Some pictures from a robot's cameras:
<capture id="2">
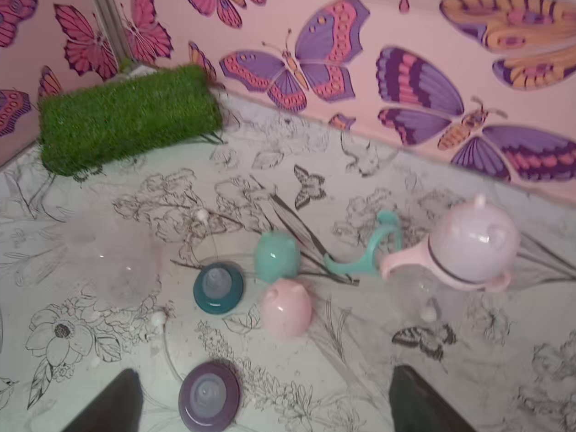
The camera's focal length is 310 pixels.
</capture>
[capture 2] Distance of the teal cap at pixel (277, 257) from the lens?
About 41.5cm.
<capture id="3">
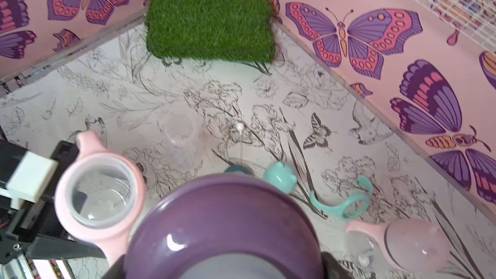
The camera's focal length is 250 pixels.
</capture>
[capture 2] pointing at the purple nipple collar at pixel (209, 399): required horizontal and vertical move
Left: 6.1cm; down: 23.1cm.
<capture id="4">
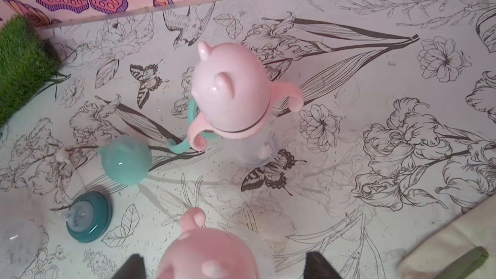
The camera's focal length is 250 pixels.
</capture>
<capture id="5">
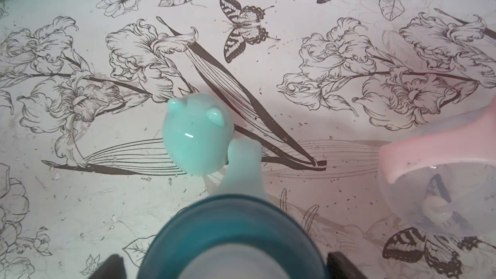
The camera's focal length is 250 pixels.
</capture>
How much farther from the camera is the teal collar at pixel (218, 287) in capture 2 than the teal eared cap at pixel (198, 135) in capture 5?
20.3cm.
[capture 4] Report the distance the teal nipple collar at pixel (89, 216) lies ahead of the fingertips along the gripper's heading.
About 20.2cm.
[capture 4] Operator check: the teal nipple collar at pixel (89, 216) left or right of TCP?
Left.
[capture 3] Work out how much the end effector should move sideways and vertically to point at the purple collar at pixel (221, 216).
Left: 0.1cm; up: 3.4cm.
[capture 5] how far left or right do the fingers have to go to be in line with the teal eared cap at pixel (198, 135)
Left: 2.2cm.
